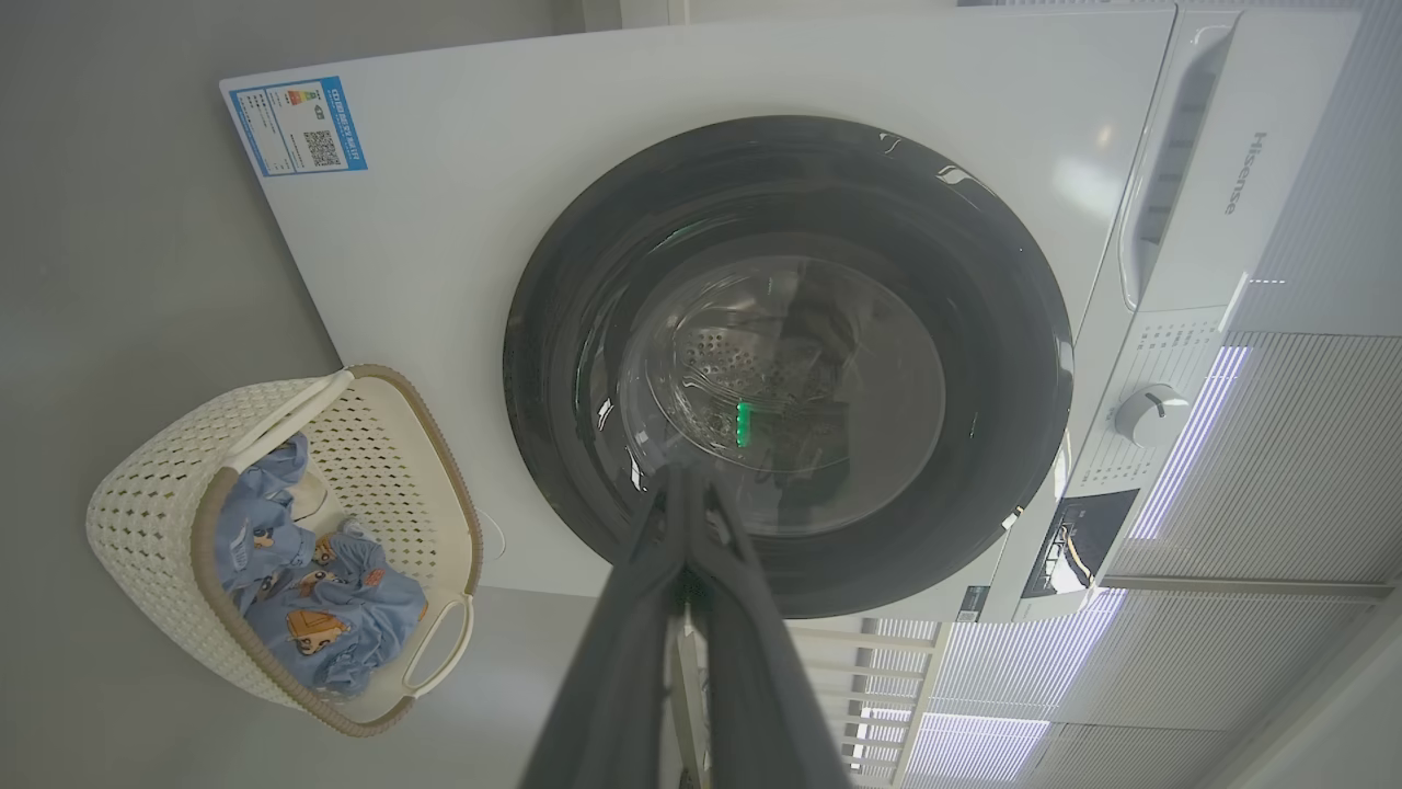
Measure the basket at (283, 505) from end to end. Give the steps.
Real size ≈ 30.3 cm
Edges: (196, 410), (441, 679)
Apparent size = √((441 − 196)² + (679 − 410)²) = 364 px
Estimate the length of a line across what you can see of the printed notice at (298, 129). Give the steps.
Real size ≈ 6.5 cm
Edges: (292, 83), (304, 173)
Apparent size = √((304 − 292)² + (173 − 83)²) = 91 px
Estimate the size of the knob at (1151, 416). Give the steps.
Real size ≈ 5.1 cm
Edges: (1133, 441), (1172, 389)
Apparent size = √((1172 − 1133)² + (441 − 389)²) = 65 px
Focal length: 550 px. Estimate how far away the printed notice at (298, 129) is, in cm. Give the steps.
Depth = focal length × real size / apparent size = 550 × 6.5 / 91 = 39.3 cm
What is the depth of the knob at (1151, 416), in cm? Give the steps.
Depth = focal length × real size / apparent size = 550 × 5.1 / 65 = 43.2 cm
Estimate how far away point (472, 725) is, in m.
0.835
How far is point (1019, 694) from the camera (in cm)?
182.8
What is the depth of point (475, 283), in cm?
45.3
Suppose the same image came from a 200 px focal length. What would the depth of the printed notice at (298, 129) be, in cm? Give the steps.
Depth = focal length × real size / apparent size = 200 × 6.5 / 91 = 14.3 cm
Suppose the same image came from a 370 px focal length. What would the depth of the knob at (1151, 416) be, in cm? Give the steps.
Depth = focal length × real size / apparent size = 370 × 5.1 / 65 = 29.0 cm
